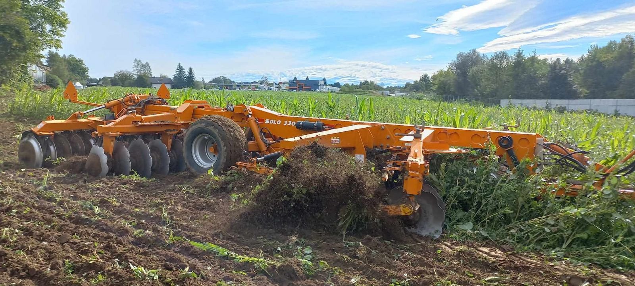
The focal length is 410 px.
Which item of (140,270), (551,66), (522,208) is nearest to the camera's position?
(140,270)

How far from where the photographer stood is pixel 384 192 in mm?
4586

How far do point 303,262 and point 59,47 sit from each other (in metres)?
41.8

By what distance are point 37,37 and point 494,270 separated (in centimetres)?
2757

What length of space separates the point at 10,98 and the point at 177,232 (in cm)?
2012

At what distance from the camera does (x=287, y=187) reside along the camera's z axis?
4.43m

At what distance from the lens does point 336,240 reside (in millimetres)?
4121

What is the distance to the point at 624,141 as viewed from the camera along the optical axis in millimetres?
7289

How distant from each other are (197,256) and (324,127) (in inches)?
118

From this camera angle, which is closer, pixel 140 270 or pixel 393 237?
pixel 140 270

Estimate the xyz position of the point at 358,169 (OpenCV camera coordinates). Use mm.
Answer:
(447, 288, 4492)

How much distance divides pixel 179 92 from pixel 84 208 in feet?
48.4

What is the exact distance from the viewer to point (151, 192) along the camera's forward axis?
19.4ft

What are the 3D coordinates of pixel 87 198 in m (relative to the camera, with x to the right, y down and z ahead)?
(-3.01, 0.73, 5.34)

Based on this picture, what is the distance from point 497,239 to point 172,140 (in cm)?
570

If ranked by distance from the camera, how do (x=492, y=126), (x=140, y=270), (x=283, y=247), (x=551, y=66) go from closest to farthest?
(x=140, y=270) < (x=283, y=247) < (x=492, y=126) < (x=551, y=66)

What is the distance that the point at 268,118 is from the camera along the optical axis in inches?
264

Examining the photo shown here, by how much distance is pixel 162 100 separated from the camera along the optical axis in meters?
8.44

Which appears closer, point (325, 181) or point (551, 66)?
point (325, 181)

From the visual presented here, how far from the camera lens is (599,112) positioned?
30.5 meters

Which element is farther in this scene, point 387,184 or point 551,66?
point 551,66

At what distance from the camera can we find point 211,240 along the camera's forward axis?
13.3 ft

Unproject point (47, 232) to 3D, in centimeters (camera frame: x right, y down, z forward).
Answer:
(-273, 90, 413)
